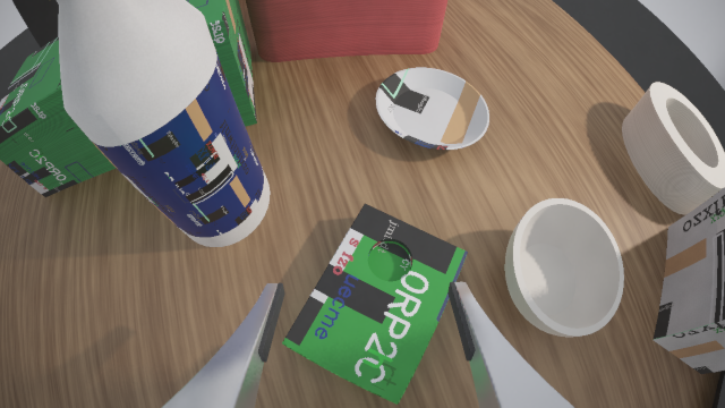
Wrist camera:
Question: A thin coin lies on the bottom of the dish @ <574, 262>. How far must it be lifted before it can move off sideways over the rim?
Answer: Roughly 2.8 cm.

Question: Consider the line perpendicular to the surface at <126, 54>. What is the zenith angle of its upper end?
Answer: Roughly 61°.

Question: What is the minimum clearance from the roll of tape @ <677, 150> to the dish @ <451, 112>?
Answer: Roughly 14.5 cm.

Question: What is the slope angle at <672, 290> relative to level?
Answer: Roughly 90°.

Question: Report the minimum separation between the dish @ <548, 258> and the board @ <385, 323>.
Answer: Roughly 2.0 cm.

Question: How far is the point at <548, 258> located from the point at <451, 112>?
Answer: Roughly 11.8 cm.

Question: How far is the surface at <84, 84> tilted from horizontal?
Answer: Roughly 61°.

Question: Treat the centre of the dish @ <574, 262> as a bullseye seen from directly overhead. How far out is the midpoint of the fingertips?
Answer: Roughly 10.6 cm.

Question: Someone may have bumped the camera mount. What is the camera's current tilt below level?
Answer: Roughly 62°.

